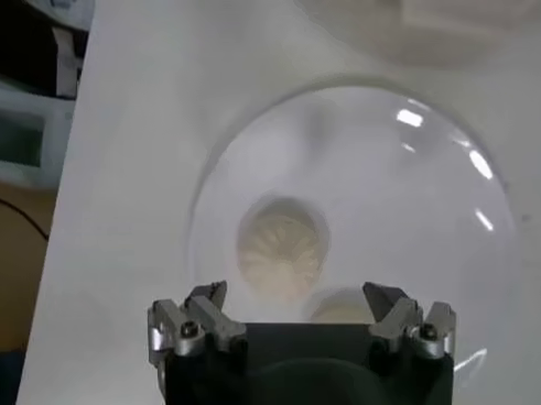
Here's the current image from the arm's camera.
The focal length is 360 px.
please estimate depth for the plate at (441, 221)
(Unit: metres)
0.360 metres

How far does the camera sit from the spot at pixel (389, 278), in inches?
14.1 inches

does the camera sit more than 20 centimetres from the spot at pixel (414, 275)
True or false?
true

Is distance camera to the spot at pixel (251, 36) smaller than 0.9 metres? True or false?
true

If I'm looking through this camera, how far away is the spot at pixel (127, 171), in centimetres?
35.8 centimetres

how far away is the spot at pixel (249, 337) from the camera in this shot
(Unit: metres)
0.154 metres

